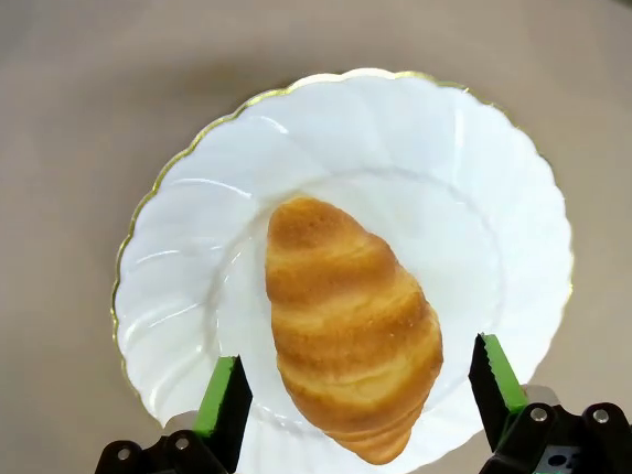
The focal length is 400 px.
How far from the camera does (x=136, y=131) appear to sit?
139mm

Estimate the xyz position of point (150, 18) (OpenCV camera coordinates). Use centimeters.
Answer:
(-6.2, -8.2, 12.5)

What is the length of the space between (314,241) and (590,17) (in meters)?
0.189

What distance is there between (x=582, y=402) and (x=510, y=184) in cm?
24.0

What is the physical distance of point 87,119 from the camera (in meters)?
0.133

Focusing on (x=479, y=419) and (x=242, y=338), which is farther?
(x=479, y=419)

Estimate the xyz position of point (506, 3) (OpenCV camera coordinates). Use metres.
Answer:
(0.086, -0.107, 0.146)

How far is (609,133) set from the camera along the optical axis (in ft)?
0.585

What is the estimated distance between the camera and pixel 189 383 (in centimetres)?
16.8

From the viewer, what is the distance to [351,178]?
0.151 meters

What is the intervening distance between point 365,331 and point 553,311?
0.412ft

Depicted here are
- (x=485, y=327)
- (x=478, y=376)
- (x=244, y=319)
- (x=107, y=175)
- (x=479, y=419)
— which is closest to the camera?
(x=478, y=376)

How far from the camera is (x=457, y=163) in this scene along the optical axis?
6.07 inches

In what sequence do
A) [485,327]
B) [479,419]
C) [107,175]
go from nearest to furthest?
[107,175] < [485,327] < [479,419]

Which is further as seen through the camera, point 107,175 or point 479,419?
point 479,419

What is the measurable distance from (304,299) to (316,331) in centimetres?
1.2

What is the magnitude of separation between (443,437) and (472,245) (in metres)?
0.124

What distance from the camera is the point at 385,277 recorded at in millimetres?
144

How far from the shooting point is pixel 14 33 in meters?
0.113

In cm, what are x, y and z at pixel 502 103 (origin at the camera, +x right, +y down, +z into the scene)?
(8.5, -6.2, 16.2)

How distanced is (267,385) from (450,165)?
5.08 inches

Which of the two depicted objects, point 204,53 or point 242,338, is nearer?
point 204,53

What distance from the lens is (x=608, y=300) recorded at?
22.3cm
